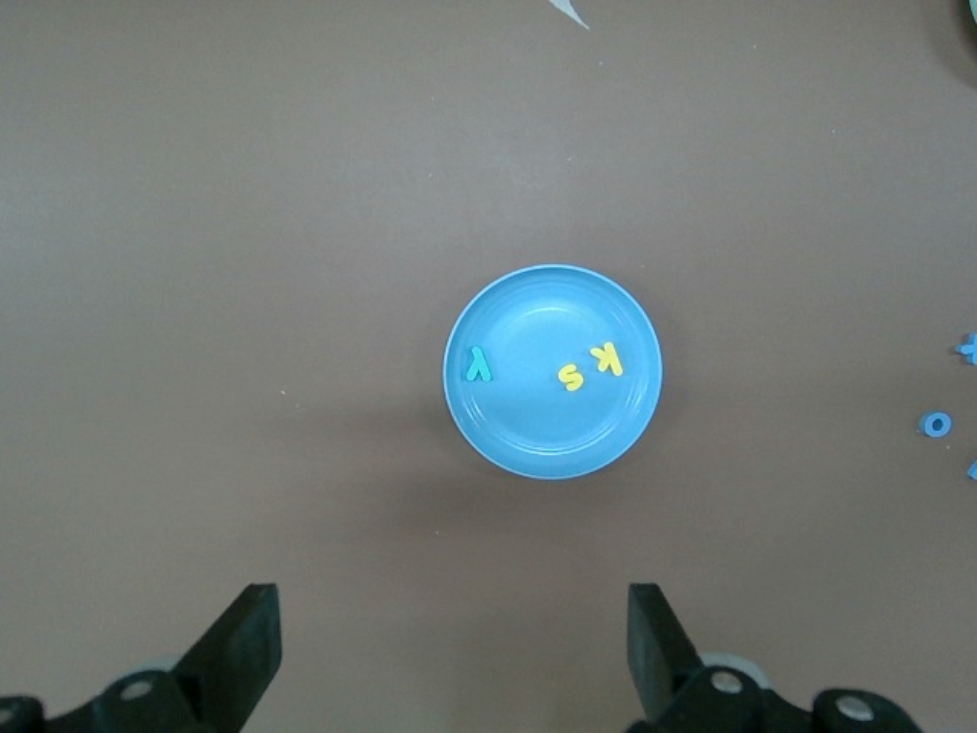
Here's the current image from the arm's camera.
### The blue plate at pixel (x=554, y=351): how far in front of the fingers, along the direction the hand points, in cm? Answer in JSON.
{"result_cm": 39.2}

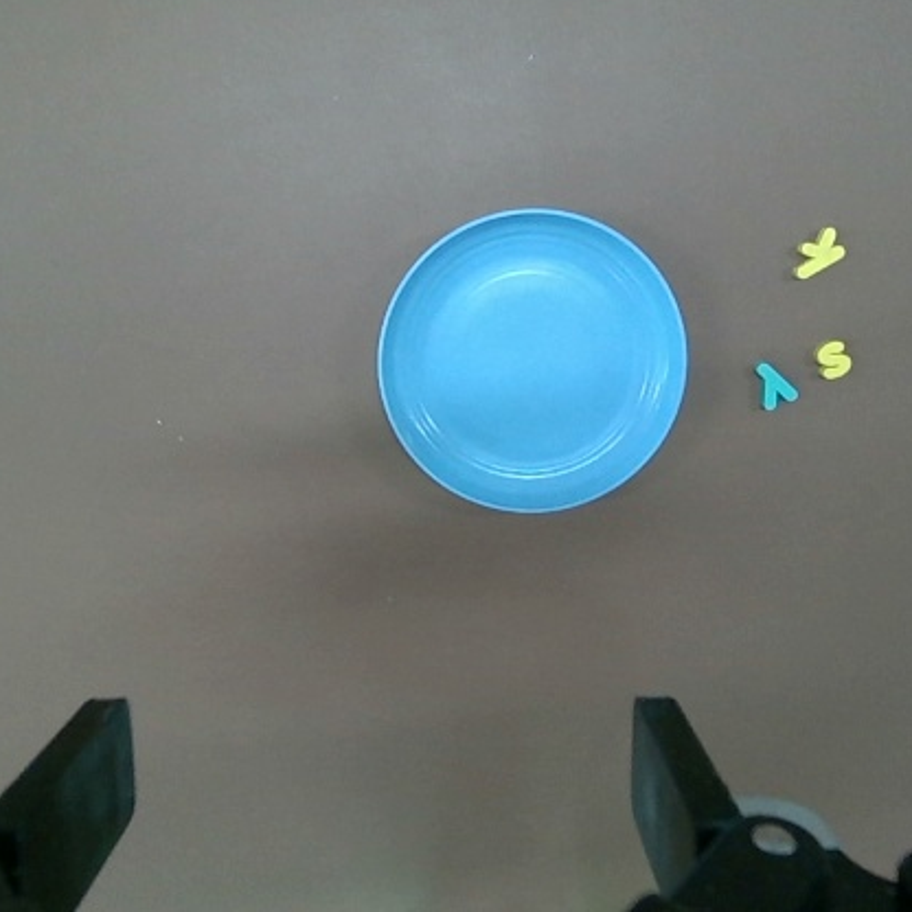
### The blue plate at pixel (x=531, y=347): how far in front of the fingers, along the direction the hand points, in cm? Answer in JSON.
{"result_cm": 40.3}

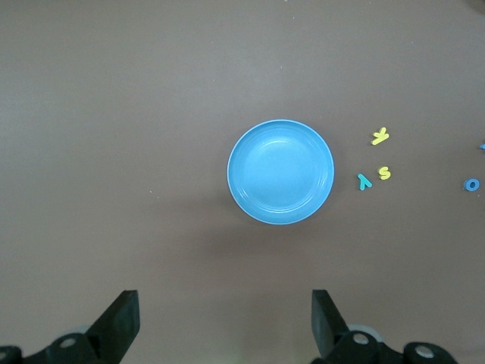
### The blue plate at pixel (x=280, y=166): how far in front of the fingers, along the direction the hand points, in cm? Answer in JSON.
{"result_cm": 40.3}

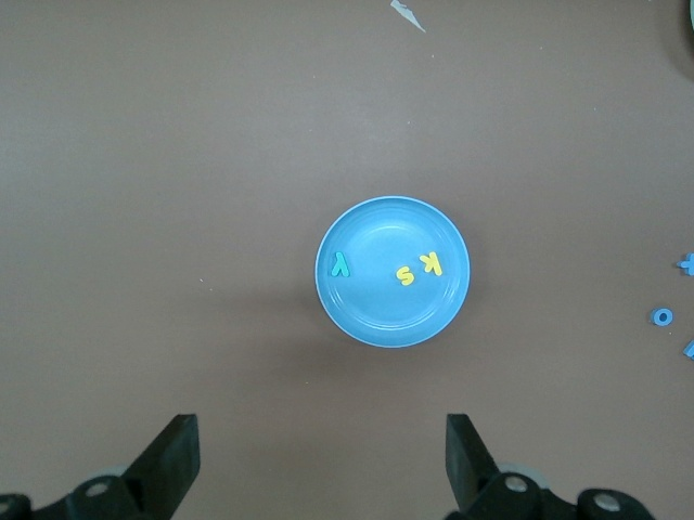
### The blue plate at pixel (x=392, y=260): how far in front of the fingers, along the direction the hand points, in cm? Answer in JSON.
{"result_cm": 39.4}

